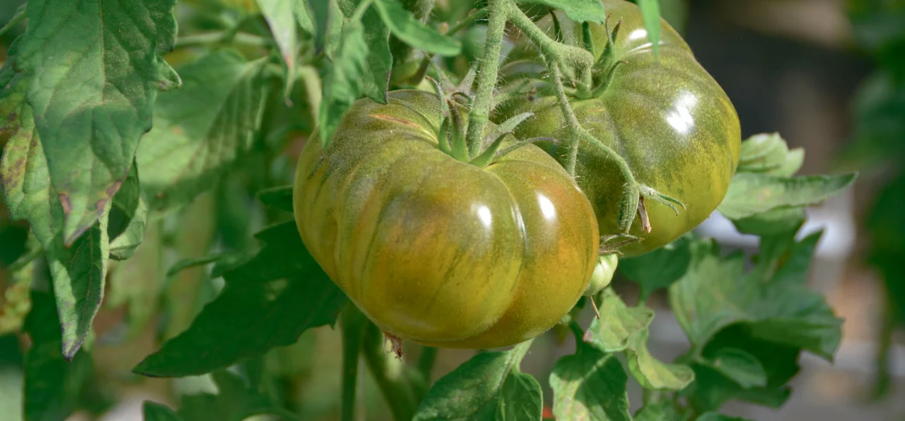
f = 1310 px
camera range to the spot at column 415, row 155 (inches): 15.2
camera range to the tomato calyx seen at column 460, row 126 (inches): 15.4
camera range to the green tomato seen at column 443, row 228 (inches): 14.7
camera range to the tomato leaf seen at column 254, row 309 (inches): 19.1
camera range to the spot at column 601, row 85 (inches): 17.3
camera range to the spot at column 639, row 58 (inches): 17.7
